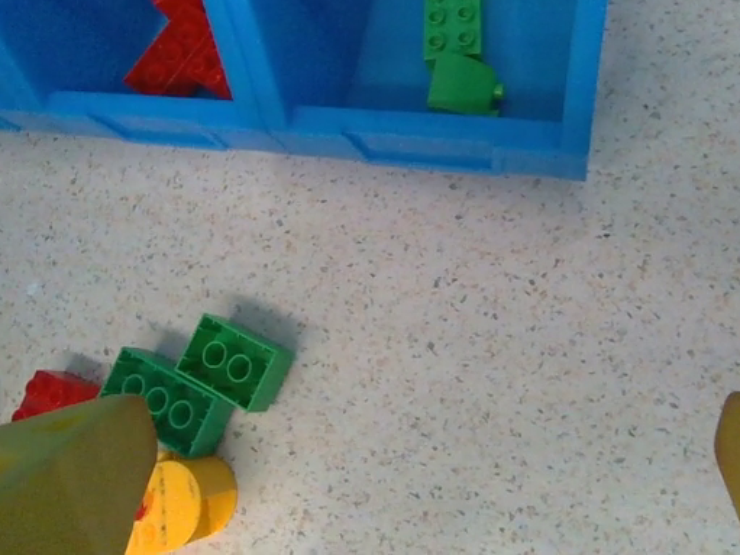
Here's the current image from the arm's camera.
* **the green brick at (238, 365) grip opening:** 1.3 in
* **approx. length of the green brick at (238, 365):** 2.1 in
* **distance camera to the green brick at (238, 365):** 11.1 in
